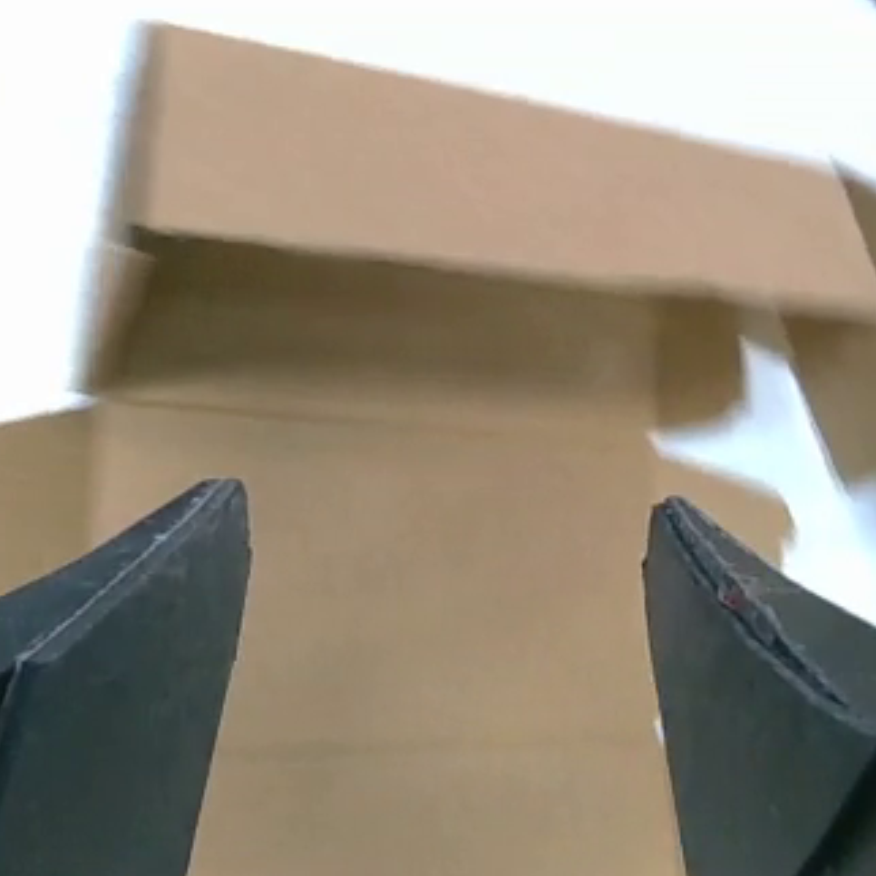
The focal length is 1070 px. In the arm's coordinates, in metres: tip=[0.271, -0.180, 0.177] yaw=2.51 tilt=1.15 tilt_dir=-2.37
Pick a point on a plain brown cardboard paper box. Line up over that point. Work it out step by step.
Plain brown cardboard paper box: at (403, 303)
Where the gripper would land: (269, 572)
Gap right in the image ≈ 0.034 m
Gap up in the image ≈ 0.078 m
Image right, in the arm's axes = (cos(yaw), sin(yaw)) = (cos(2.51), sin(2.51)) = (-0.807, 0.590)
Image up, in the arm's axes = (-sin(yaw), cos(yaw)) = (-0.590, -0.807)
Move = gap right * image right + gap up * image up = 0.034 * (-0.807, 0.590) + 0.078 * (-0.590, -0.807) = (-0.073, -0.043) m
Goal = tip + move = (0.271, -0.180) + (-0.073, -0.043) = (0.198, -0.223) m
Distance to move = sqrt((-0.073)^2 + (-0.043)^2) = 0.085 m
Lined up to begin with (within 0.02 m)? 0.085 >= 0.02, so no
